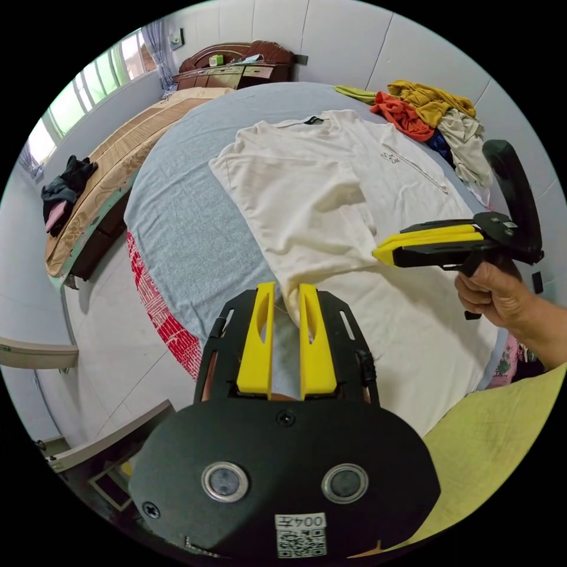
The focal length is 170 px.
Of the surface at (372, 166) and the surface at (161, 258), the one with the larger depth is the surface at (372, 166).
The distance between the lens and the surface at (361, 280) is 0.271m.
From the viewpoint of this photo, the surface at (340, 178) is 0.323m away.
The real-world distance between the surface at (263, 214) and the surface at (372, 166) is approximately 0.348m.
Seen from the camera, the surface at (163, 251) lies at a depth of 0.267m.
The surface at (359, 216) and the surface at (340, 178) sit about 0.111m from each other.
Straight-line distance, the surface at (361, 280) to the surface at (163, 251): 0.371m.
